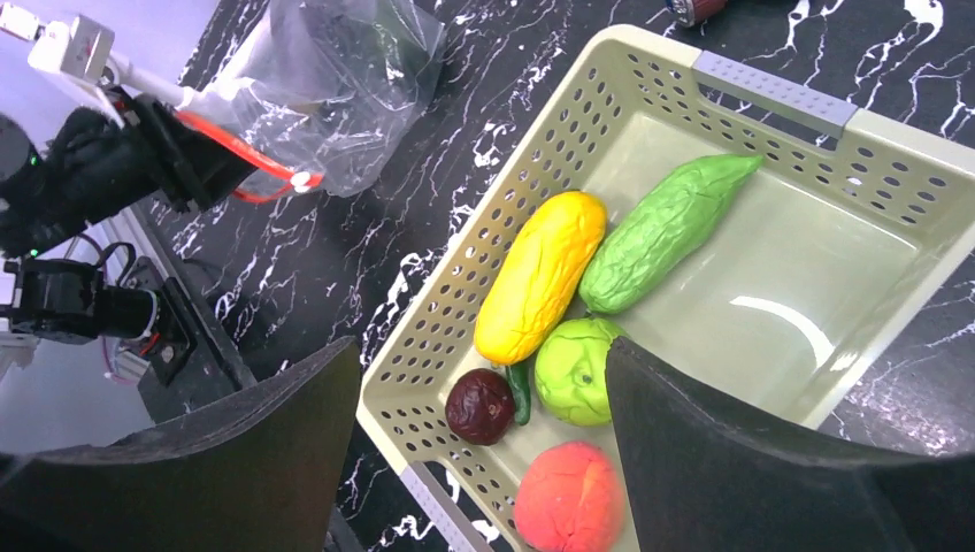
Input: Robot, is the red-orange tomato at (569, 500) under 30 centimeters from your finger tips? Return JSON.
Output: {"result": true}
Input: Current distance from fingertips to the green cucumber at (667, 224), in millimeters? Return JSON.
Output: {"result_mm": 184}
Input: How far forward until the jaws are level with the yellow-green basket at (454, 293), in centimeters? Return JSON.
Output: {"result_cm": 13.0}
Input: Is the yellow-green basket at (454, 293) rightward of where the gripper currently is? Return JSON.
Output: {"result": false}
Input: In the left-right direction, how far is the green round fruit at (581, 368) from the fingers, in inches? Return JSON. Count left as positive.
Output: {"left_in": -2.1}
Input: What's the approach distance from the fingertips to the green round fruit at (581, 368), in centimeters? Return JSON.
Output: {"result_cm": 5.9}
